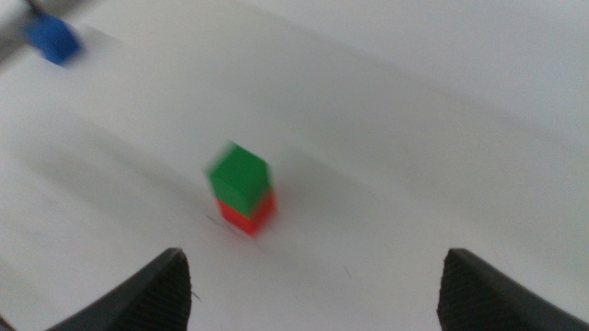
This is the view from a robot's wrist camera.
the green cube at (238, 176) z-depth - 44.9 cm
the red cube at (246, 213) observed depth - 47.5 cm
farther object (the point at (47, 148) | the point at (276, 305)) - The point at (47, 148)
